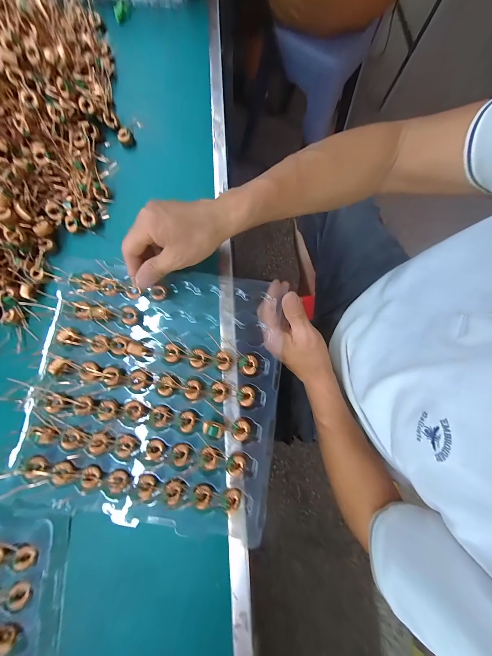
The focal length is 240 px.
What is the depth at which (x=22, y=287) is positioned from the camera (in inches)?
11.40

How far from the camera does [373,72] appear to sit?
117.9 centimetres

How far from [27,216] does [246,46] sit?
115.7 cm

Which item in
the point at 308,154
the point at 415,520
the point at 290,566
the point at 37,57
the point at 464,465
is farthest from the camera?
the point at 290,566

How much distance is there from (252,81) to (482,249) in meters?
1.267

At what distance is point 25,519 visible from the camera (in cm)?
24.4

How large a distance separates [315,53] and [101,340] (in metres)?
1.016

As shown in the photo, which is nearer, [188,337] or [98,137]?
[188,337]

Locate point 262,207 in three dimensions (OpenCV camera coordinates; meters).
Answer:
(0.017, -0.134, 0.268)

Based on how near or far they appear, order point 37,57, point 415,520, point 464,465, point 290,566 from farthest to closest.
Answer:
point 290,566 > point 37,57 > point 415,520 > point 464,465

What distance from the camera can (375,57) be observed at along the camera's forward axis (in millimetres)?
1151

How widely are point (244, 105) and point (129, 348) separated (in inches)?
51.79

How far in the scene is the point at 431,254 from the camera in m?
0.294

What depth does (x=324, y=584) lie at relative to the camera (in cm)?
95.0

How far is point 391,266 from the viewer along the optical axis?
46.9 centimetres

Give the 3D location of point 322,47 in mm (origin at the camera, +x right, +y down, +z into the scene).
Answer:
(219, -817, 712)

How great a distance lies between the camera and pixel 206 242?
0.251 meters

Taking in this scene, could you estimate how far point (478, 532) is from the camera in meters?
0.172

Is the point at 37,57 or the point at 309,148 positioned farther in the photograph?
the point at 37,57

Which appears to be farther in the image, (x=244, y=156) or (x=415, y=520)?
(x=244, y=156)

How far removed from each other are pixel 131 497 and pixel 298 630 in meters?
1.088

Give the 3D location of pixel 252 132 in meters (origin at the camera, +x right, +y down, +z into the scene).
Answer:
(0.025, -0.937, 1.157)

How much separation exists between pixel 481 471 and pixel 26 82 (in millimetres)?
624
